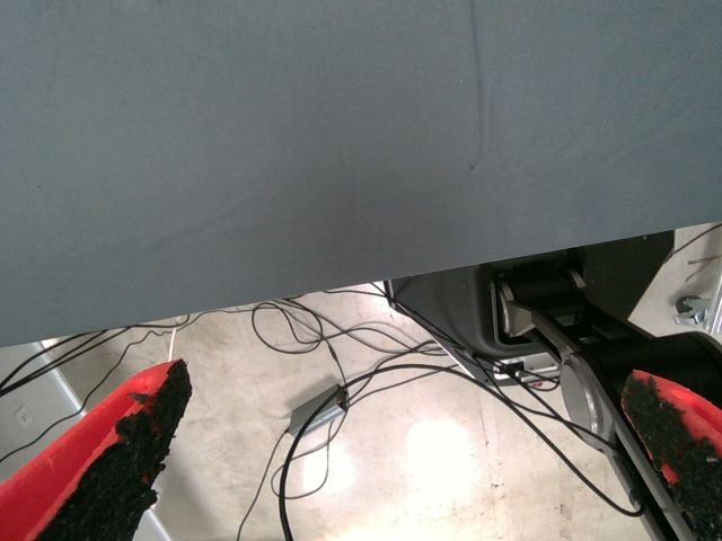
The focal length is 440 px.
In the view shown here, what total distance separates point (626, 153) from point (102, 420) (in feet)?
1.01

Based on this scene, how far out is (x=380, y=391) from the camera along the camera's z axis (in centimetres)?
154.7

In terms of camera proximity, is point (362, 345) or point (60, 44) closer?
point (60, 44)

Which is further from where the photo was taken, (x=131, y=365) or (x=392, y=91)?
(x=131, y=365)

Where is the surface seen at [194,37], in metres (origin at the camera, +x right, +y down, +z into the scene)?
(-0.094, -0.129, 0.236)

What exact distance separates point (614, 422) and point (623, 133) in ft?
1.25

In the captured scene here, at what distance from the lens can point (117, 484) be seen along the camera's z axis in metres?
0.07

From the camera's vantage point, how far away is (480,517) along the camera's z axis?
1.91 m

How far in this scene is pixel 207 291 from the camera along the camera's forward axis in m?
0.31

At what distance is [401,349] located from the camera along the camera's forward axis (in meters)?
1.47

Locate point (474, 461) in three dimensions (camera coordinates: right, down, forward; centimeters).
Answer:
(41.9, 73.2, 173.3)

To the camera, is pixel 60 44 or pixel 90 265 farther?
pixel 90 265

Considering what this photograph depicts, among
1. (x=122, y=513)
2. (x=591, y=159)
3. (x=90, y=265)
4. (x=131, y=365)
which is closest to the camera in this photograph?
(x=122, y=513)

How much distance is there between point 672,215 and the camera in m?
0.30

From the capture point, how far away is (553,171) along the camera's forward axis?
0.28 metres

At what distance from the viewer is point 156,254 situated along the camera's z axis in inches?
11.64

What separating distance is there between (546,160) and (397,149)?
3.72 inches

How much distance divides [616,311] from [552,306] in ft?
0.84

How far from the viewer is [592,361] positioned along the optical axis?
585 mm

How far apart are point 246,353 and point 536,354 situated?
910 mm

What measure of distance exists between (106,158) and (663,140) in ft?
1.13

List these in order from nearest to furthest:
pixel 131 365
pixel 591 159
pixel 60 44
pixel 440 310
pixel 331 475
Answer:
pixel 60 44 → pixel 591 159 → pixel 440 310 → pixel 131 365 → pixel 331 475

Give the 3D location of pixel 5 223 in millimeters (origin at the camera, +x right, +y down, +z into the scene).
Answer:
(-234, -34, 281)
